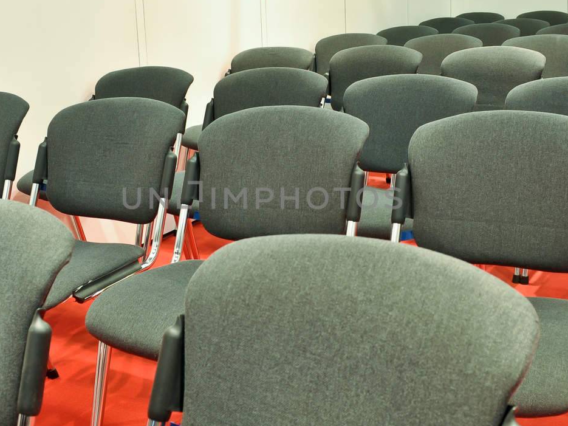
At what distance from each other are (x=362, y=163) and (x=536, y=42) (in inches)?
96.6

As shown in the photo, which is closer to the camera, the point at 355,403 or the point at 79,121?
the point at 355,403

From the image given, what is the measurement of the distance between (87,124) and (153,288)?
2.84 ft

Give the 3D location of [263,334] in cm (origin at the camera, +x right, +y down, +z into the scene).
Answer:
(-3, 19, 124)

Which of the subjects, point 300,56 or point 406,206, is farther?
point 300,56

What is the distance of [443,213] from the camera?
7.60 feet

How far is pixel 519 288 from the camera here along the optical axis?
381 centimetres

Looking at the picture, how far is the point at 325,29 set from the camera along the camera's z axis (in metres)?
6.93

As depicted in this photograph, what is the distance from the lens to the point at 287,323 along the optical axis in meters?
1.22

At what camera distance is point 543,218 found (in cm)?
222

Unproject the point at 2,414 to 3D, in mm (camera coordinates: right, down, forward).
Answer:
(-515, 367, 1471)

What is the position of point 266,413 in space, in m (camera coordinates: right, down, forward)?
(-0.03, 0.31, 1.26)

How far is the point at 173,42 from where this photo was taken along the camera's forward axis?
16.5 feet

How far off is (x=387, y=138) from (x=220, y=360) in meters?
2.24

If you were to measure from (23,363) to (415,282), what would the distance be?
2.44 ft

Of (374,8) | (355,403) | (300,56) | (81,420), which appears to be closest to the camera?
(355,403)

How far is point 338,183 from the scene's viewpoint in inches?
97.8

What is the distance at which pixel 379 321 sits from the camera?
45.7 inches

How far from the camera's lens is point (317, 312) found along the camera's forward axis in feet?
3.95

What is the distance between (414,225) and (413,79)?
3.86ft

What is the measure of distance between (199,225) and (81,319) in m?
1.67

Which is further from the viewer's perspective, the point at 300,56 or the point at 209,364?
the point at 300,56

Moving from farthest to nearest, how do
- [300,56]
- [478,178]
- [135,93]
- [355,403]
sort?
[300,56] > [135,93] > [478,178] > [355,403]
